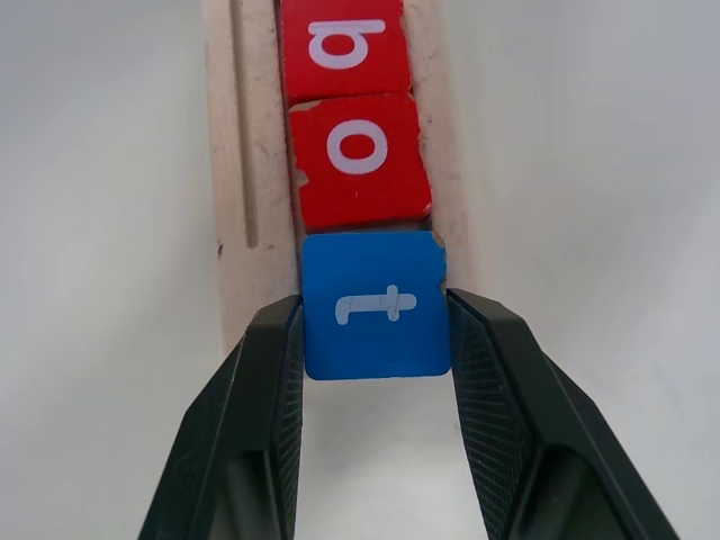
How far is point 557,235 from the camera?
107 mm

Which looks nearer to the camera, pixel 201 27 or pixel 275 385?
pixel 275 385

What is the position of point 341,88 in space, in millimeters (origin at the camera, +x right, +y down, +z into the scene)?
(-3, -42, 102)

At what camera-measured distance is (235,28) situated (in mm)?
107

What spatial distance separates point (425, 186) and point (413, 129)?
0.045 ft

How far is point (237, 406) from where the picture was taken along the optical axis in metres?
0.062

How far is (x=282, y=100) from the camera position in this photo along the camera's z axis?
10.8 centimetres

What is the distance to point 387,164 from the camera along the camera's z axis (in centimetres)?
10.1

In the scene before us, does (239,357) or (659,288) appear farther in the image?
(659,288)

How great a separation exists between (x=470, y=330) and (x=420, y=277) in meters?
0.017

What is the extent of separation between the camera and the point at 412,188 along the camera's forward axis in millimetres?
100

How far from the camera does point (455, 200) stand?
0.106m

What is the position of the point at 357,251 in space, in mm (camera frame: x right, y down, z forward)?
(1, -4, 93)

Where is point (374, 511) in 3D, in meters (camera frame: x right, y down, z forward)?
(0.004, 0.050, 0.090)

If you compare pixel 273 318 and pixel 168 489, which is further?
pixel 273 318

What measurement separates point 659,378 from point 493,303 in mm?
53

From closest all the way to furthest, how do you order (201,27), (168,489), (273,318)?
(168,489), (273,318), (201,27)

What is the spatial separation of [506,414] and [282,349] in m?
0.035

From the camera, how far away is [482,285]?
4.12 inches

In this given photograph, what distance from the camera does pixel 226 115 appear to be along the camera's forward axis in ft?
0.345

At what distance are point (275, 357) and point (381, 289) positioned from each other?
31mm

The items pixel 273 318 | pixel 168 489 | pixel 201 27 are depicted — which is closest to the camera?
pixel 168 489
